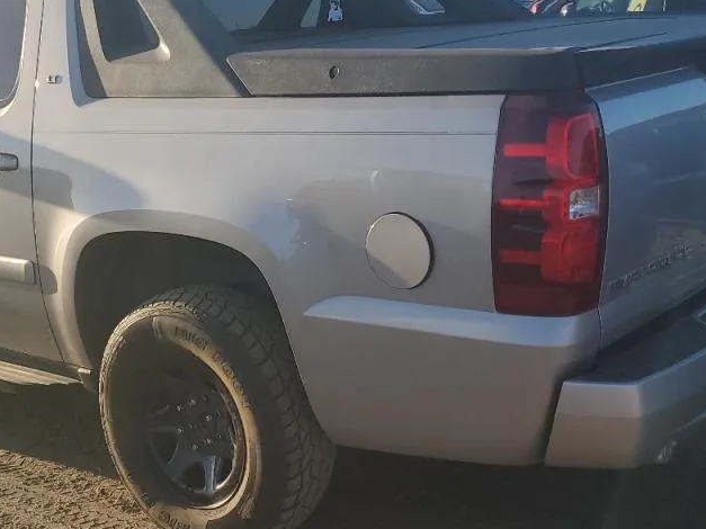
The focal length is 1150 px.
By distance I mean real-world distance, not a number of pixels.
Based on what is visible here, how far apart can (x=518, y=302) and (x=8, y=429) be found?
2629 mm

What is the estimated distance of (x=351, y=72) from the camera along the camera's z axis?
2842 mm

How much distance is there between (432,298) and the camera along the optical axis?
9.20 feet

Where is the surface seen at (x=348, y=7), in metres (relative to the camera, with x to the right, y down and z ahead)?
(-0.02, -0.99, 4.44)

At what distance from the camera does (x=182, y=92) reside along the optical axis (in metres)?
3.24

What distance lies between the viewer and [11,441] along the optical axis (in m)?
4.42

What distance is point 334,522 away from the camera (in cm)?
368

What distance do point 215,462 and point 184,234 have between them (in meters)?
0.72

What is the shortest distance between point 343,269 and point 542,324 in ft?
1.69

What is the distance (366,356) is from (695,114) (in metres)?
1.04

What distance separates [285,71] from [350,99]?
0.23 meters

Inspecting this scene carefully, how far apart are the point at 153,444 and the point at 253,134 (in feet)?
3.64

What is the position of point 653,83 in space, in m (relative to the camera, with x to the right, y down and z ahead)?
(0.73, -0.44, 2.89)

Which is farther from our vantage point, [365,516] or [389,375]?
[365,516]

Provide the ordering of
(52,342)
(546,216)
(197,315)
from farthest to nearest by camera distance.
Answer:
(52,342) > (197,315) > (546,216)

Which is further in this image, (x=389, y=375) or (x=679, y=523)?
(x=679, y=523)

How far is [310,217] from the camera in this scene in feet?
9.57

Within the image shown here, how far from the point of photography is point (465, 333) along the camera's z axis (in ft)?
9.08

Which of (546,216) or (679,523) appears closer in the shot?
(546,216)

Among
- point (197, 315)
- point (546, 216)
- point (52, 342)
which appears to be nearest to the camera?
point (546, 216)

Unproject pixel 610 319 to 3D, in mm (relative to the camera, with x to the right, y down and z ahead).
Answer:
(606, 128, 2791)

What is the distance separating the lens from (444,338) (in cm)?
280

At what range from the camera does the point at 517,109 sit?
2634mm
